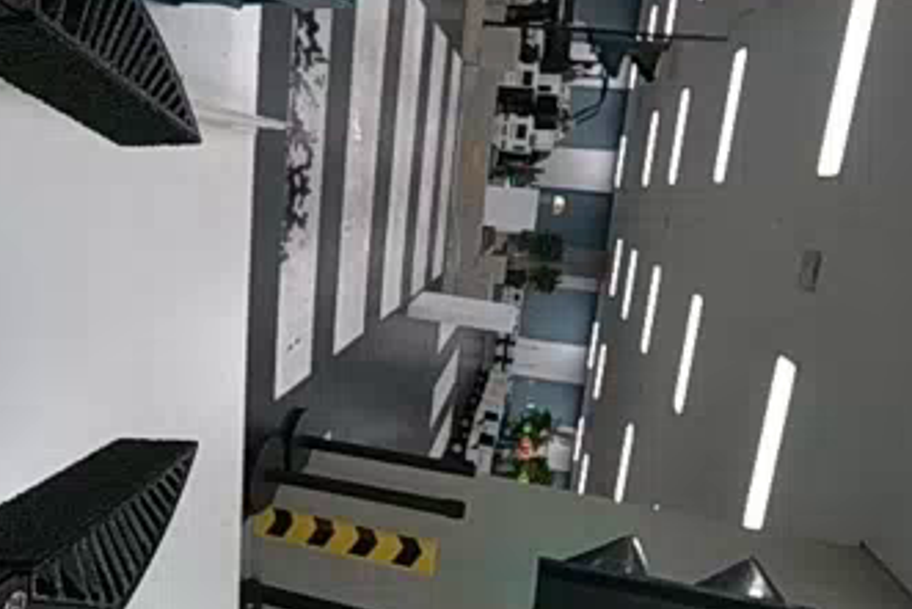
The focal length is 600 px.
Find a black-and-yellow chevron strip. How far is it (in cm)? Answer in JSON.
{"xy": [398, 549], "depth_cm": 243.4}
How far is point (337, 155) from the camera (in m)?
3.00
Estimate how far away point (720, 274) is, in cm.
547.4
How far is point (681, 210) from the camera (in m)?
7.37
